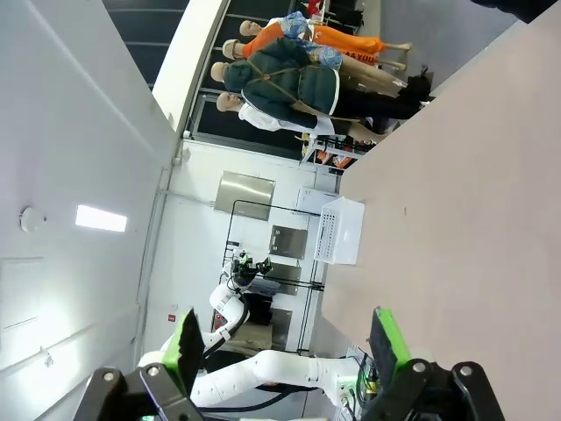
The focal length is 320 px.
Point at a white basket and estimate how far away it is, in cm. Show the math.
Location: (339, 230)
Edges: (334, 263), (344, 198)
Size in pixels = sqrt((344 - 334)**2 + (263 - 198)**2) = 66 px
Actual size ~ 19.6 cm
Depth = focal length * actual size / size in pixels = 320 * 19.6 / 66 = 95.0 cm
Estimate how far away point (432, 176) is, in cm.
59.6
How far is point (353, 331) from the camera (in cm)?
85.1
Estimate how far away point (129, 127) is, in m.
2.673
